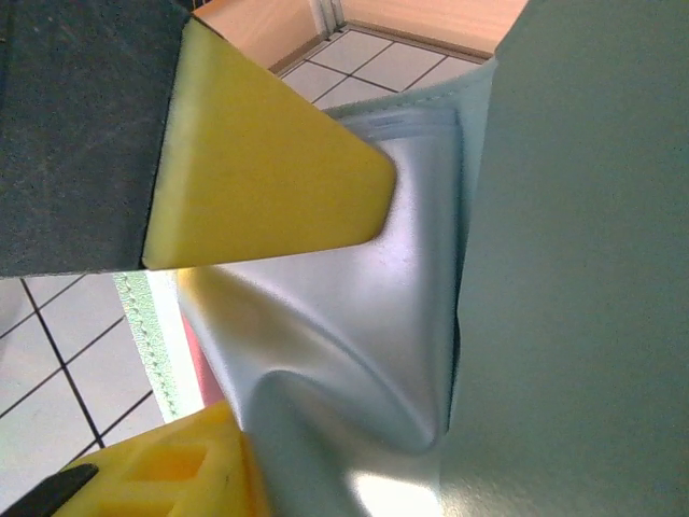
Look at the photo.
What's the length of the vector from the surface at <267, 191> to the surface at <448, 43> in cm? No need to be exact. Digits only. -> 64
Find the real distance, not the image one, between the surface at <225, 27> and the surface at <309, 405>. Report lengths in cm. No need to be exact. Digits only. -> 72
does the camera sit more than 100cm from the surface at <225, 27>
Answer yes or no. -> no
